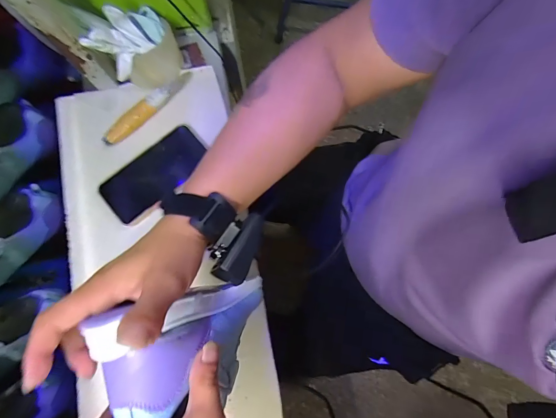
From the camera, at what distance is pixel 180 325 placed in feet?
0.822

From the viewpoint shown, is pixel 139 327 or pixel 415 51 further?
pixel 415 51

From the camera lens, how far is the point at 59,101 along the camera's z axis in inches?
20.30

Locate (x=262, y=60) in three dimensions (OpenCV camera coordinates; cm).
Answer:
(-7.7, -73.9, 159.8)

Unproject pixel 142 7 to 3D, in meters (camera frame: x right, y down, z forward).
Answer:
(-0.200, -0.297, 0.474)

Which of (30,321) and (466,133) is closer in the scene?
(466,133)

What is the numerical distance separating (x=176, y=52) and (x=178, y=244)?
0.390 meters

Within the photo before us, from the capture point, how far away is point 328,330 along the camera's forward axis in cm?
62.7

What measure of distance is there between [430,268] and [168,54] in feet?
1.546

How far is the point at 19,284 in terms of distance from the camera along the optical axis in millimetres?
545

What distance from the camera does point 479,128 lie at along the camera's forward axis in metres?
0.225

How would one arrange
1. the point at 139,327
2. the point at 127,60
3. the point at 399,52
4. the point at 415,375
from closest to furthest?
1. the point at 139,327
2. the point at 399,52
3. the point at 127,60
4. the point at 415,375

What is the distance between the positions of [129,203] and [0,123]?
263 mm

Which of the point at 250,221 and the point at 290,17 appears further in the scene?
the point at 290,17

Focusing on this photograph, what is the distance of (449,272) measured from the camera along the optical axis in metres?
0.281

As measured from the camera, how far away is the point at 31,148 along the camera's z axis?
20.81 inches

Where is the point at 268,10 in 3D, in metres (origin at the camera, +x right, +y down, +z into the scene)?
(-0.048, -0.982, 1.583)

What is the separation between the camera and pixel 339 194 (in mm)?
603

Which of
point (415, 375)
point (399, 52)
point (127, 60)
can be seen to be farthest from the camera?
point (415, 375)

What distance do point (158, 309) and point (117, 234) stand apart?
304mm

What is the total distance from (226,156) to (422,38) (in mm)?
196

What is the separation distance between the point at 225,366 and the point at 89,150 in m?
0.376

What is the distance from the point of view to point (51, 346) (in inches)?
8.87
